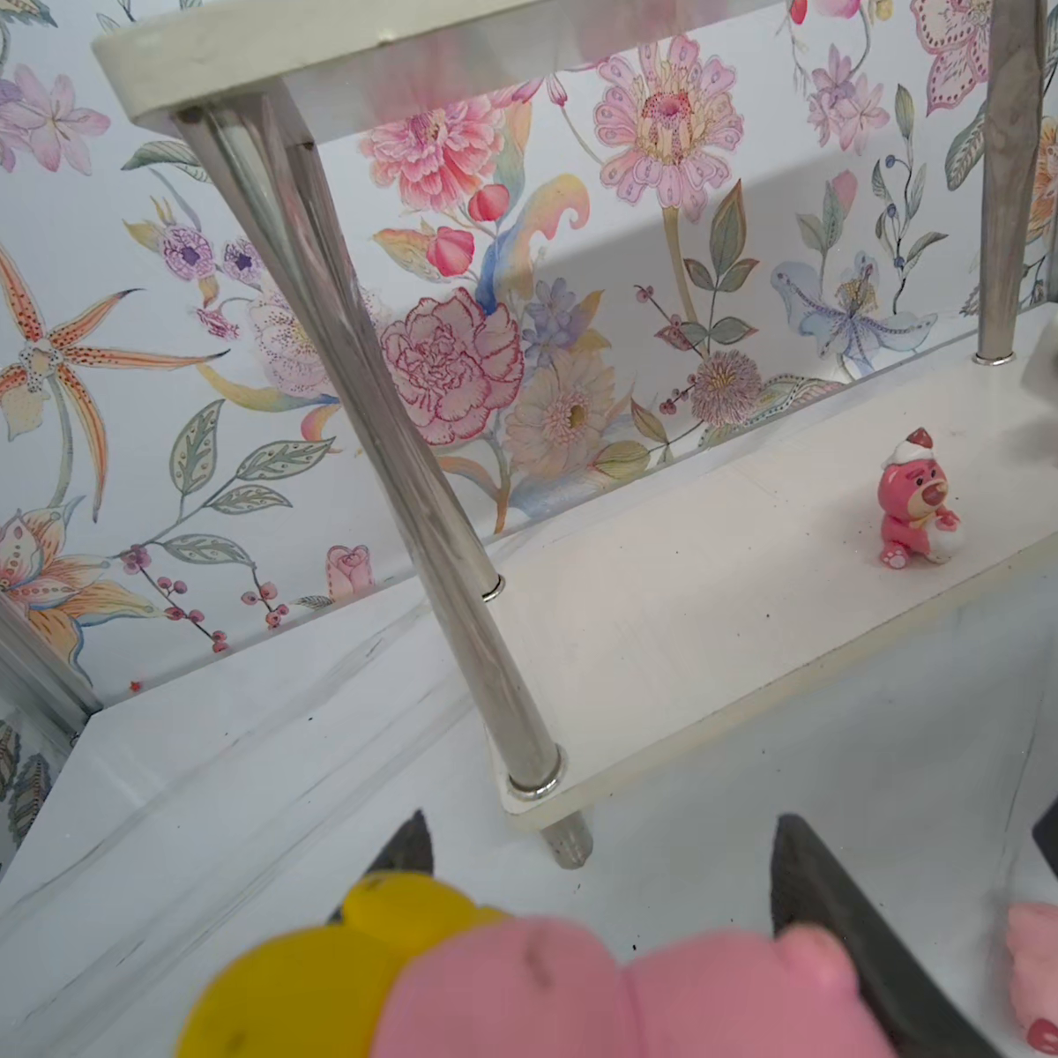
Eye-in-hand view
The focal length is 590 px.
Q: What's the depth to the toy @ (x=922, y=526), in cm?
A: 32.8 cm.
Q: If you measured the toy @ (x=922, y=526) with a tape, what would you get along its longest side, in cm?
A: 6.3 cm.
